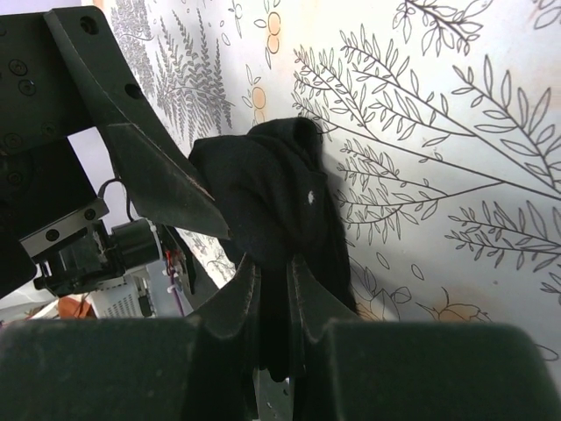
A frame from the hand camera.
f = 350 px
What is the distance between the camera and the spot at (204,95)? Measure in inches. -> 9.0 in
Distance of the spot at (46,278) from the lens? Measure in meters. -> 0.377 m
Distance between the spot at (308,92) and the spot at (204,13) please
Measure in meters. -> 0.101 m
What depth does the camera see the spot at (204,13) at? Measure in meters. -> 0.195 m
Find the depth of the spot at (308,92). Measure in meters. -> 0.141 m
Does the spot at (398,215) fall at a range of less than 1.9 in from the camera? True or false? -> false
